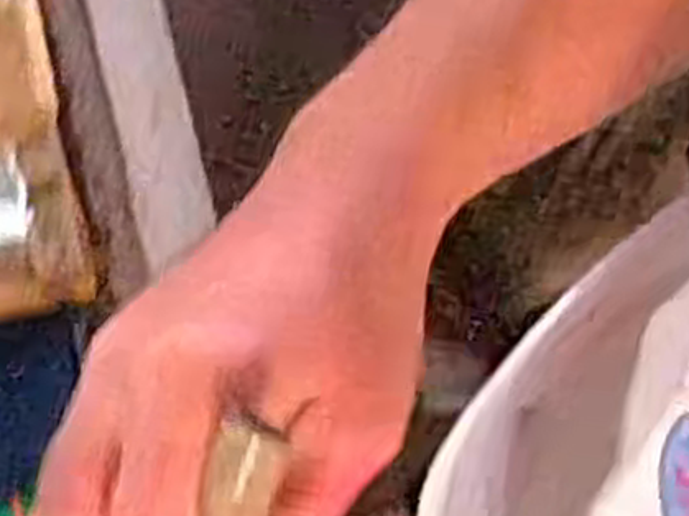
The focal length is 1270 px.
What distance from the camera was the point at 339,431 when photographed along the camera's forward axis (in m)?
0.340

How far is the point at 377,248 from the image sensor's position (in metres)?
0.373

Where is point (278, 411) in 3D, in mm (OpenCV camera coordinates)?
(-18, 41, 337)

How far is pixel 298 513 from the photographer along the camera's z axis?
33.7cm

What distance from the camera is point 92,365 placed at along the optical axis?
1.178ft

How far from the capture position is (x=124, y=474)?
12.91 inches

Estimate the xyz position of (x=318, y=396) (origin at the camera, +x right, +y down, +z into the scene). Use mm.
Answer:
(-8, 38, 341)

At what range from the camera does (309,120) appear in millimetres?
391

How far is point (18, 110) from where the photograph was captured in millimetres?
571

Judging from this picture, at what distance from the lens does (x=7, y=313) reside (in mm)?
581

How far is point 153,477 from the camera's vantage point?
12.59 inches
